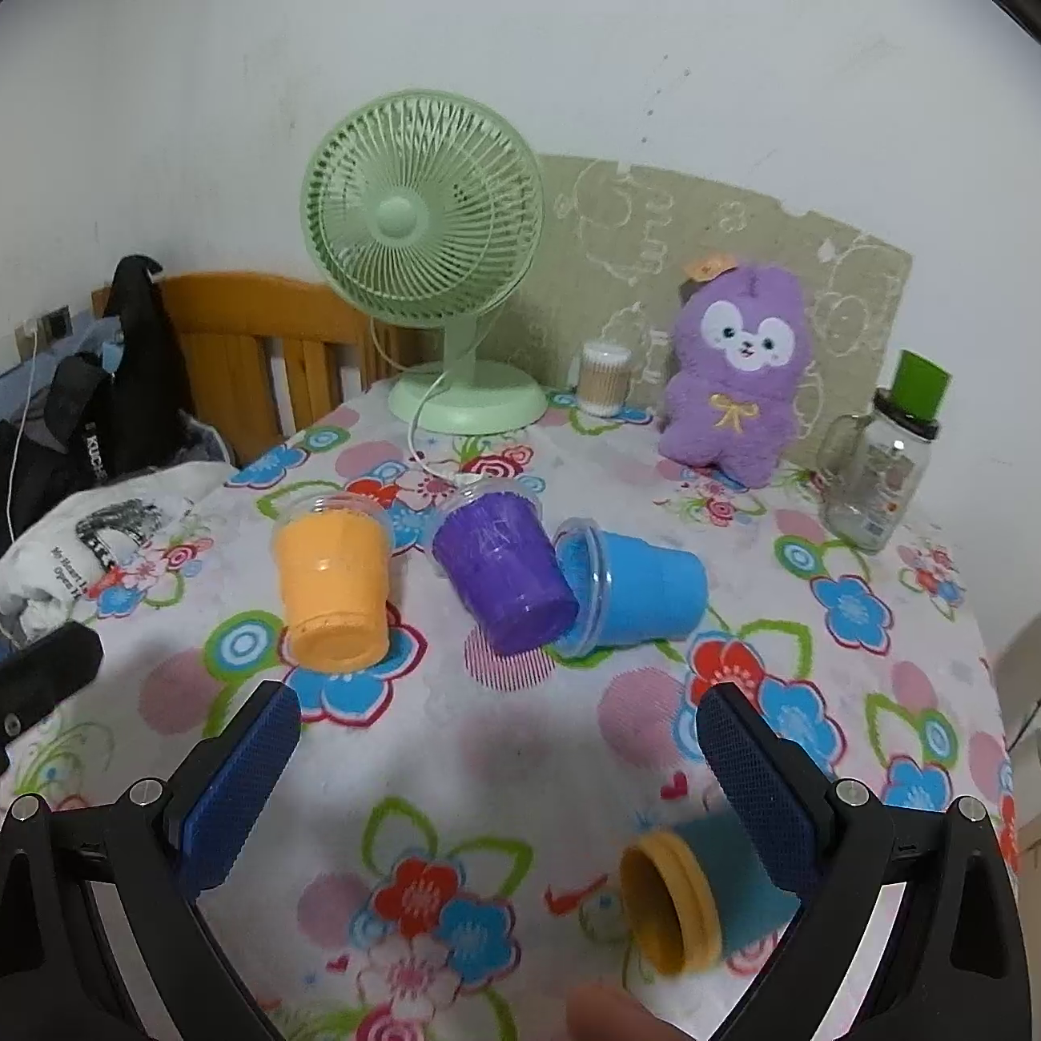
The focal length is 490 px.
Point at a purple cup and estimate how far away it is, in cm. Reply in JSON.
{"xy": [490, 544], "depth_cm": 25.8}
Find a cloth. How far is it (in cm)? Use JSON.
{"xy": [454, 778], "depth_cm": 21.9}
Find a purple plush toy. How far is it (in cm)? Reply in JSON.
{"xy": [743, 348], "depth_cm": 38.4}
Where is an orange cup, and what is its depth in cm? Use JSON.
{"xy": [330, 547], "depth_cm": 24.7}
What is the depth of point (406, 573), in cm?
32.4
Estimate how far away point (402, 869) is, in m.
0.18
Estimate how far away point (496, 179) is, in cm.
29.0
